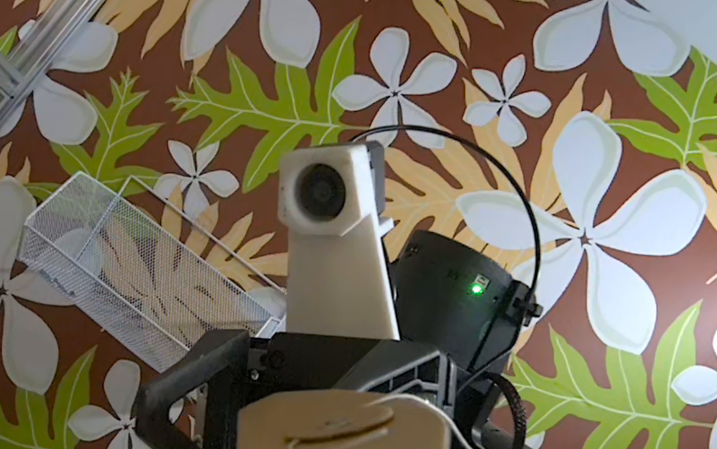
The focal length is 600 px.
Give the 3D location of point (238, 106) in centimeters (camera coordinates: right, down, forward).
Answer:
(-15.2, -13.2, 75.5)

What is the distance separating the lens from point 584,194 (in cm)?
75.9

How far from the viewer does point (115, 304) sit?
23.34 inches

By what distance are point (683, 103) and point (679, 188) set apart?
9.2 centimetres

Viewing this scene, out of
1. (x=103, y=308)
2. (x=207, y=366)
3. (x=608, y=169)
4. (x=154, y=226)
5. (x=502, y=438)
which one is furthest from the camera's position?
(x=608, y=169)

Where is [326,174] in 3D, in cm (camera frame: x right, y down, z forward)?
(-1.6, -1.9, 26.4)

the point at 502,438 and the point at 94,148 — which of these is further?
the point at 94,148

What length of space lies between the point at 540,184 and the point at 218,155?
1.241 feet

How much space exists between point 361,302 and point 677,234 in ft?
2.01

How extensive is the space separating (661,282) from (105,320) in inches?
24.34

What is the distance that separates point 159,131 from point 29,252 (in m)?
0.23

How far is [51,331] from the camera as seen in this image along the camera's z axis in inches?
26.87

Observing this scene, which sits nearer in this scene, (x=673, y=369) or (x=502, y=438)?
(x=502, y=438)

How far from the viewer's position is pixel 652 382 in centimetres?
72.4

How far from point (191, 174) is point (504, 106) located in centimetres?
37.8

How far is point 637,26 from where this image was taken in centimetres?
80.6

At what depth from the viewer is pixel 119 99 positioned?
0.75 m

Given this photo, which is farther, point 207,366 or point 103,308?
point 103,308

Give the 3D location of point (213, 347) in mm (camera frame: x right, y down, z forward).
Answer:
(-56, 44, 222)

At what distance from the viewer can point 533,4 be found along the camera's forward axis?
31.65 inches

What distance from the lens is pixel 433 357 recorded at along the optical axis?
0.751 ft

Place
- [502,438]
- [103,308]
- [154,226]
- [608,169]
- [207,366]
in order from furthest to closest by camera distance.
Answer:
[608,169]
[154,226]
[103,308]
[502,438]
[207,366]

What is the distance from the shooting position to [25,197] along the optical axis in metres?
0.72
